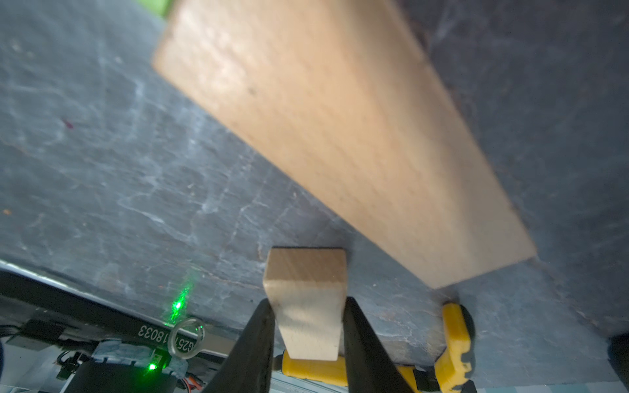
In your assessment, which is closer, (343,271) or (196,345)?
(343,271)

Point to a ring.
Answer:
(185, 339)

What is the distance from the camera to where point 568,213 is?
6.9 cm

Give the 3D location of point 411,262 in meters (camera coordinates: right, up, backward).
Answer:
(0.030, -0.020, -0.064)

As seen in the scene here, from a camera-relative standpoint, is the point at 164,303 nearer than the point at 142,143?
No

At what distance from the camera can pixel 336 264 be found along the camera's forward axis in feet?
0.27

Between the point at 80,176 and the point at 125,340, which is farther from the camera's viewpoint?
the point at 125,340

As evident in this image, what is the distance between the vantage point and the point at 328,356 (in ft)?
0.39

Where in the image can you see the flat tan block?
(340,142)

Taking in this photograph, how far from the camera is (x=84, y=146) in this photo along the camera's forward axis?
0.06 metres

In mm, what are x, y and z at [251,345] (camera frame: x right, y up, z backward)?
(-18, -45, -69)

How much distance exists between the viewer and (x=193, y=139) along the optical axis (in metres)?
0.06

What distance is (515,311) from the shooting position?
0.12 metres

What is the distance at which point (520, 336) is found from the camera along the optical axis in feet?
0.45

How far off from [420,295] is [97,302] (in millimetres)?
176

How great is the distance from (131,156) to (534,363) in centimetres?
28.1

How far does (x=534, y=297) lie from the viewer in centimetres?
10.4

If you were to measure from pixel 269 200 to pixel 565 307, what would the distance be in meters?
0.15

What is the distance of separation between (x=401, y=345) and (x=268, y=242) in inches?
5.46

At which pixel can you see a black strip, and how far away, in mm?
[150, 330], 135 mm
